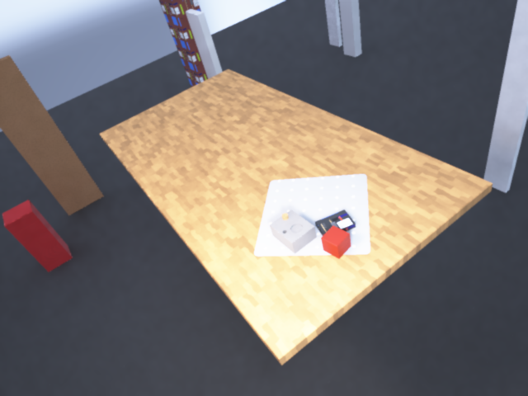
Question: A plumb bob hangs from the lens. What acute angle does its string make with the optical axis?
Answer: Around 50 degrees.

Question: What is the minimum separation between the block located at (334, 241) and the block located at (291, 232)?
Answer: Around 39mm.

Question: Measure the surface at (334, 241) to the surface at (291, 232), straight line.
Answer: Around 111mm.

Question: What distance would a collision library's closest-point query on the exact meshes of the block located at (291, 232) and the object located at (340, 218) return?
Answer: Around 14mm.

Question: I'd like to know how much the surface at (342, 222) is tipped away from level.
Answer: Around 1 degree.

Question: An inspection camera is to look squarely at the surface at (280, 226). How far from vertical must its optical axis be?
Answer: Around 1 degree.

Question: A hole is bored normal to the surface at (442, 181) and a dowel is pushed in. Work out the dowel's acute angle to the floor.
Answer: Around 90 degrees.

